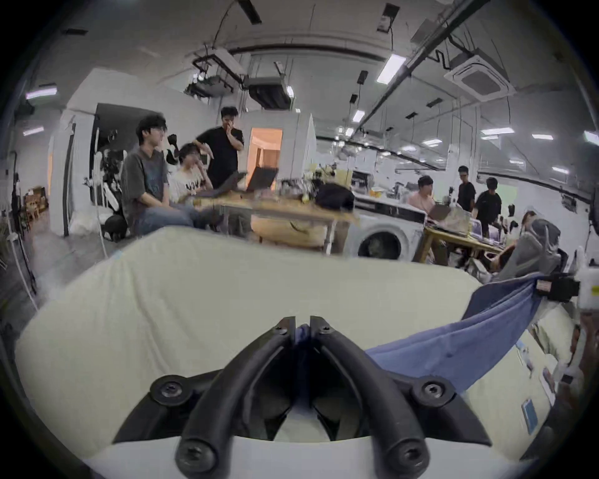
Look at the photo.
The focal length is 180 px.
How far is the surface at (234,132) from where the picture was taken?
about 180.0 cm
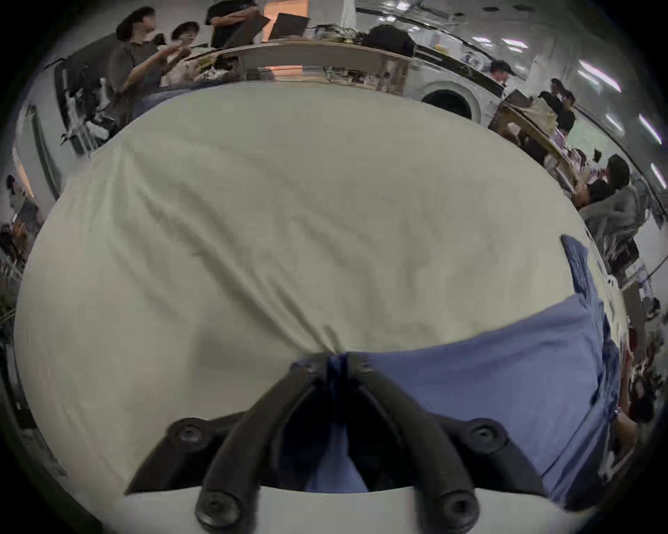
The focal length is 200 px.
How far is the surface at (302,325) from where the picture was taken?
about 10.6 cm
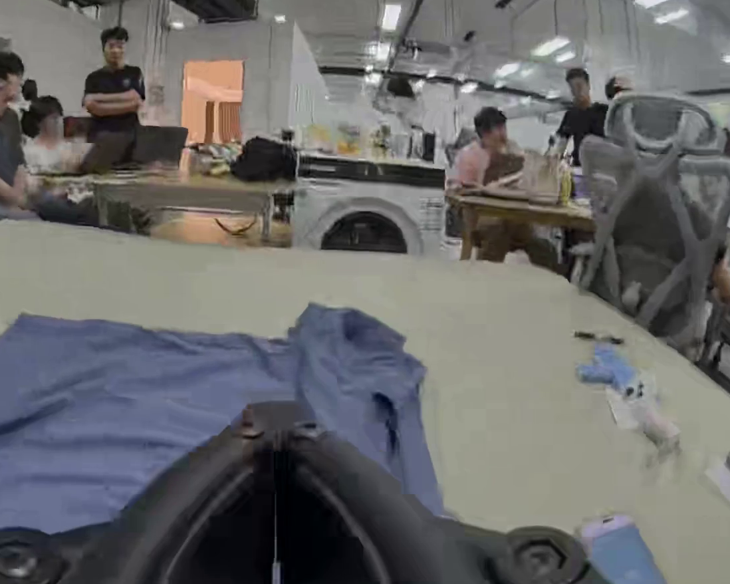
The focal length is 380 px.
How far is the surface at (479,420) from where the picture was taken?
about 44.9 cm
